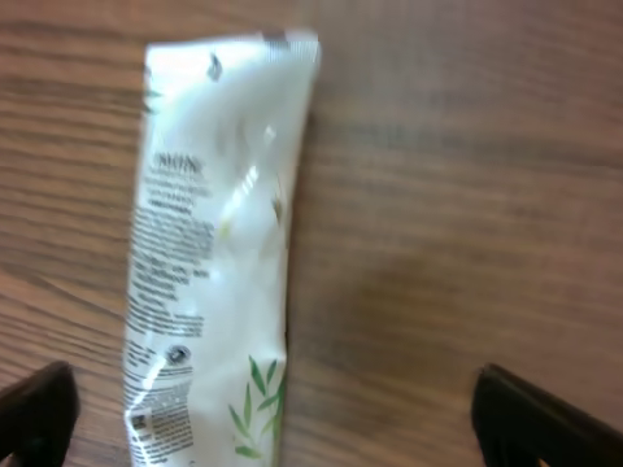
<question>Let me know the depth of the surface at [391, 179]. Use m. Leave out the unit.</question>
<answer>0.170</answer>
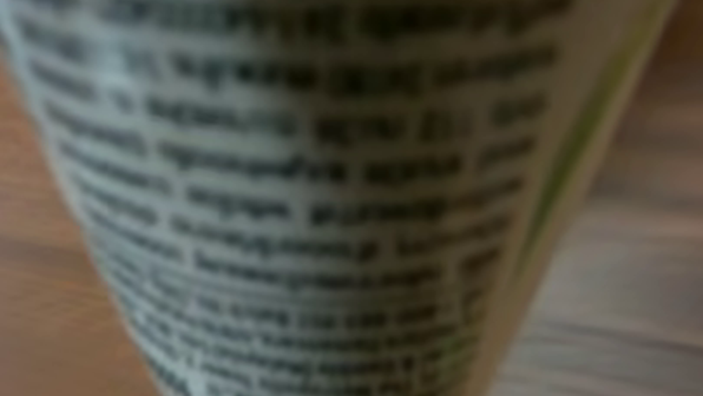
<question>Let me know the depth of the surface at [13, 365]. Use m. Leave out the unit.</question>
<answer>0.173</answer>
